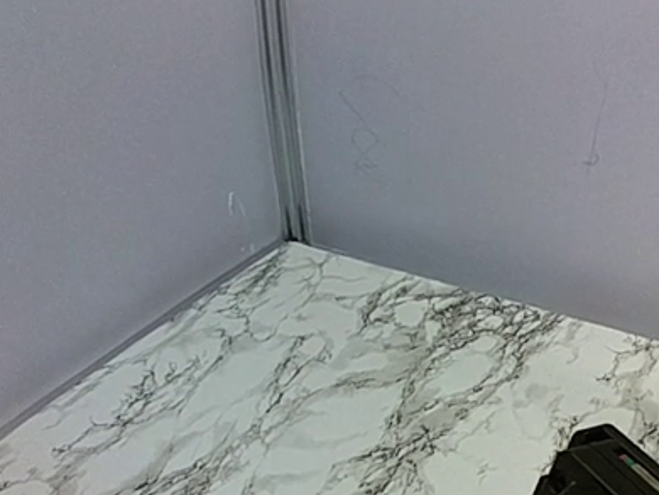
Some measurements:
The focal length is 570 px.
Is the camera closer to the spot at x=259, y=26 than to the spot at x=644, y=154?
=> No
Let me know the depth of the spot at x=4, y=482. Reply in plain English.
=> The spot at x=4, y=482 is at a depth of 49 cm.
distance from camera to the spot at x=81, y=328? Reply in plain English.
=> The camera is separated from the spot at x=81, y=328 by 66 cm.
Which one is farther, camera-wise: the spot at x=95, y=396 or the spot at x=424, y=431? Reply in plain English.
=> From the camera's viewpoint, the farther of the spot at x=95, y=396 and the spot at x=424, y=431 is the spot at x=95, y=396.
